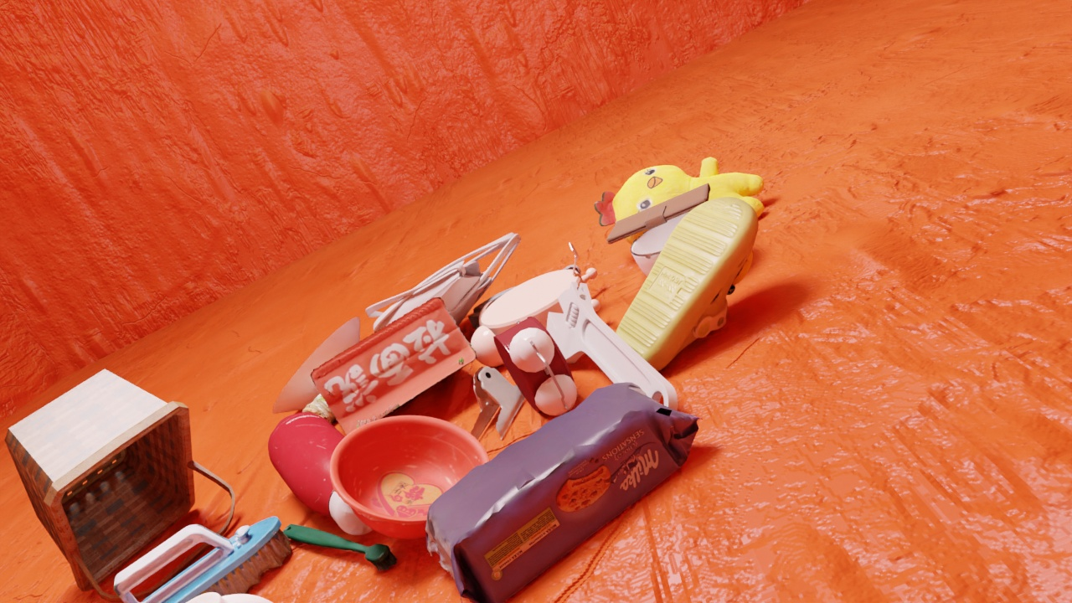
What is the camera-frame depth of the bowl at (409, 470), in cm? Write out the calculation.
Opposite edges: (456, 425), (367, 528)
True size across the line of sight ≈ 11.2 cm
Apparent size = sqrt((456 - 367)^2 + (528 - 425)^2) = 136 px
Focal length ≈ 770 px
Distance from the camera = focal length * true size / apparent size = 770 * 11.2 / 136 = 63.4 cm
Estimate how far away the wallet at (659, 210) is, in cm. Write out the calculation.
Opposite edges: (607, 236), (709, 193)
True size across the line of sight ≈ 12.8 cm
Apparent size = sqrt((709 - 607)^2 + (236 - 193)^2) = 111 px
Distance from the camera = focal length * true size / apparent size = 770 * 12.8 / 111 = 88.8 cm
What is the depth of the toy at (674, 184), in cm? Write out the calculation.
Opposite edges: (601, 196), (763, 186)
True size across the line of sight ≈ 20.7 cm
Apparent size = sqrt((763 - 601)^2 + (196 - 186)^2) = 162 px
Distance from the camera = focal length * true size / apparent size = 770 * 20.7 / 162 = 98.4 cm
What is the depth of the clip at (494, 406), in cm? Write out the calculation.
Opposite edges: (500, 373), (500, 439)
True size across the line of sight ≈ 6.5 cm
Apparent size = 439 - 373 = 66 px
Distance from the camera = focal length * true size / apparent size = 770 * 6.5 / 66 = 75.8 cm
